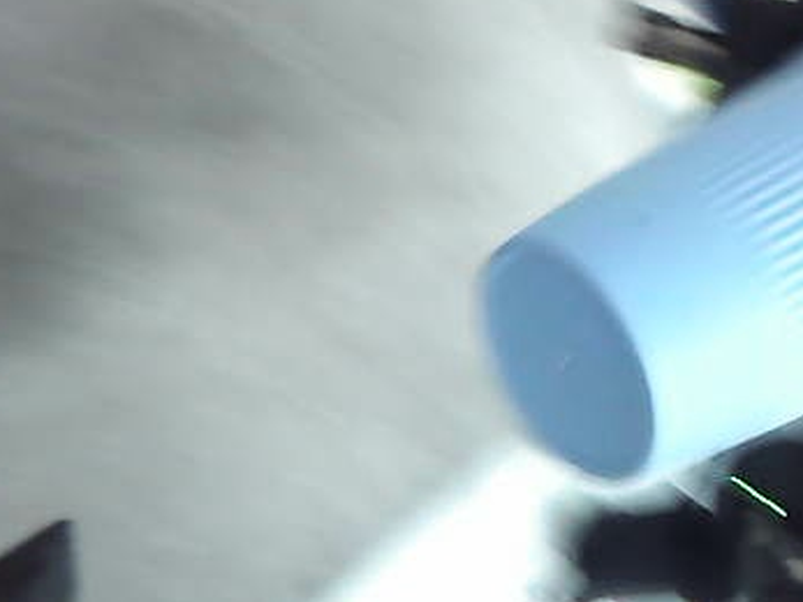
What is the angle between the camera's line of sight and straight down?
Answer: 61°
